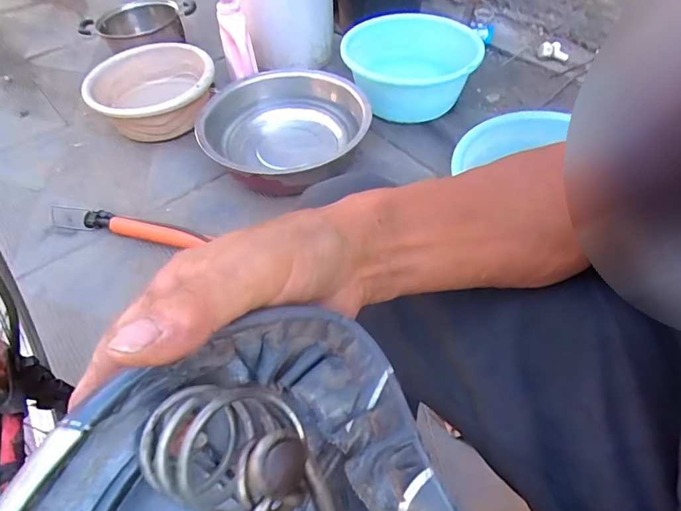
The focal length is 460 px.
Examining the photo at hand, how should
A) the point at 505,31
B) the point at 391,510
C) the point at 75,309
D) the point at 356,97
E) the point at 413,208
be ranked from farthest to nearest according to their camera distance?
the point at 505,31
the point at 356,97
the point at 75,309
the point at 413,208
the point at 391,510

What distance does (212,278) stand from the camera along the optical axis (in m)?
0.165

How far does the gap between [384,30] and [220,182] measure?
0.581 m

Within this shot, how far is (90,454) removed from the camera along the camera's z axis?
0.534ft

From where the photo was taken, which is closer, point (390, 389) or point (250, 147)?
point (390, 389)

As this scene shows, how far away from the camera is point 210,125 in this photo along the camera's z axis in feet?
3.163

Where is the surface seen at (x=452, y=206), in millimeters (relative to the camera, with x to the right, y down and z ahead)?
(62, -27, 255)

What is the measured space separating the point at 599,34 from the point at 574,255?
4.296 feet

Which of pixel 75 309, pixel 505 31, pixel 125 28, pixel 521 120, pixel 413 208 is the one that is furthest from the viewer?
pixel 505 31

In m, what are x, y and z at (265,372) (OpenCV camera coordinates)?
(-0.030, 0.046, 0.181)

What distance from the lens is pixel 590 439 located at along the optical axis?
1.024 ft

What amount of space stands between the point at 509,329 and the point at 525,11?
1.468m

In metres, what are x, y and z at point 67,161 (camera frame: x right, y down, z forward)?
(-0.620, -0.213, 1.038)

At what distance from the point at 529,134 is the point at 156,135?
85.4 cm

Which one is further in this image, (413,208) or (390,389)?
(413,208)

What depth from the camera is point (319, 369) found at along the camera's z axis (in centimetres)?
18.3

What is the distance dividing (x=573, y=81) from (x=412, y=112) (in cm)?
48.1

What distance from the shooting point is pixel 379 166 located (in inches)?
42.56

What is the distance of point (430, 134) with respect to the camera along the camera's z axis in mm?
1168

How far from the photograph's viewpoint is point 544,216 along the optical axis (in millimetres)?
287

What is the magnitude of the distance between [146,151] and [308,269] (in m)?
0.994

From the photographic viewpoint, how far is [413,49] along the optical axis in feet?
4.013
